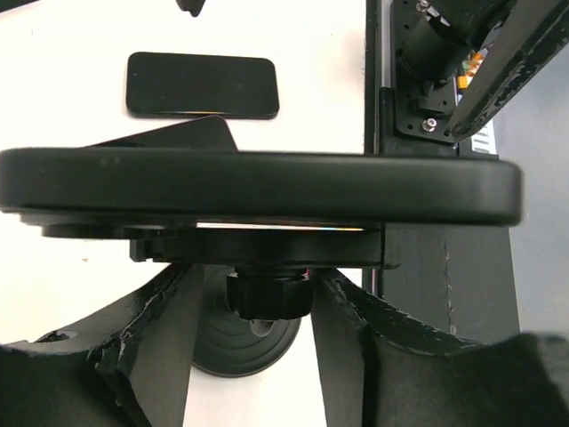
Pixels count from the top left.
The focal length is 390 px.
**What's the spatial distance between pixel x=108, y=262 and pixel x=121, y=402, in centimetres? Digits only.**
27

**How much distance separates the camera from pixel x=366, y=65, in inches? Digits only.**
17

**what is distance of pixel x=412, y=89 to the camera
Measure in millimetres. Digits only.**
421

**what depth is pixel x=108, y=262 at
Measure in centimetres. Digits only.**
30

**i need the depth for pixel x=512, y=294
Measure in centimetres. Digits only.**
37

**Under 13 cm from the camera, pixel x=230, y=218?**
yes

